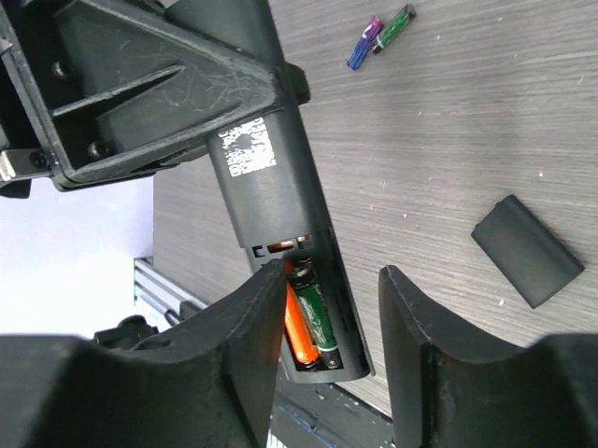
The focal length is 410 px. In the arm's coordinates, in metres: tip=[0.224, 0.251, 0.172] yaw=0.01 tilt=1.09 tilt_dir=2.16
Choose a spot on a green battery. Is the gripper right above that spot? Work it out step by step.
Green battery: at (304, 280)
Spot straight below the gripper: (332, 270)
Gap right in the picture: about -0.005 m
Gap up in the picture: about -0.004 m
Picture right, in the arm's axes = (cos(yaw), sin(yaw)) = (cos(0.01), sin(0.01)) = (1.000, 0.010)
Picture up, in the arm's axes = (-sin(yaw), cos(yaw)) = (-0.010, 1.000)
Move = gap right * picture right + gap up * picture up = -0.005 * (1.000, 0.010) + (-0.004) * (-0.010, 1.000) = (-0.005, -0.004) m
Goal = tip + move = (0.224, 0.251) + (-0.005, -0.004) = (0.219, 0.247) m
Distance to move = sqrt((-0.005)^2 + (-0.004)^2) = 0.006 m
Lined up (within 0.02 m)? 0.006 < 0.02, so yes
